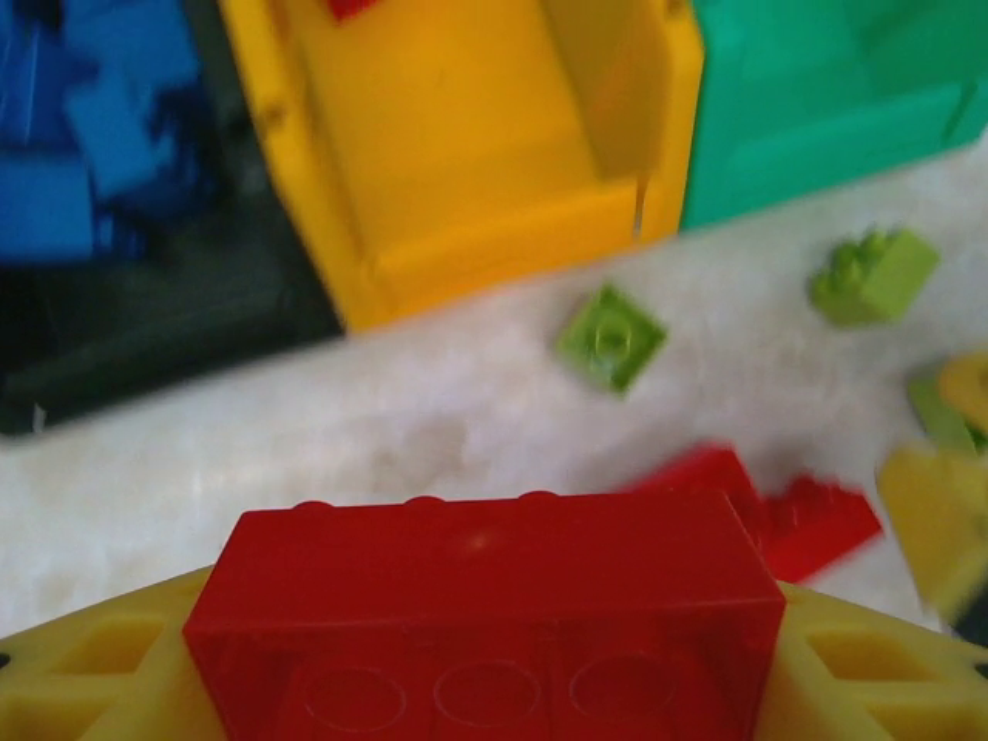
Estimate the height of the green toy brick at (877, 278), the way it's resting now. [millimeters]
Around 32 millimeters.
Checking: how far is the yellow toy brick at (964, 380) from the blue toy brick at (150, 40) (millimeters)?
Around 283 millimeters.
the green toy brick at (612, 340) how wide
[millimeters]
Around 31 millimeters.
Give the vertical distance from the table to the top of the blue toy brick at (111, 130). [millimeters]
Around 43 millimeters.
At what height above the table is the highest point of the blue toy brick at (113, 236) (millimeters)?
Around 30 millimeters.
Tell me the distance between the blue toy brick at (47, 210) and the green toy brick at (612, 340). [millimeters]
Around 197 millimeters.
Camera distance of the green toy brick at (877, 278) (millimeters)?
Around 219 millimeters.
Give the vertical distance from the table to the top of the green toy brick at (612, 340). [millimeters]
Around 23 millimeters.
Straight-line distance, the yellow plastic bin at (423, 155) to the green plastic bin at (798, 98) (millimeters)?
Around 156 millimeters.
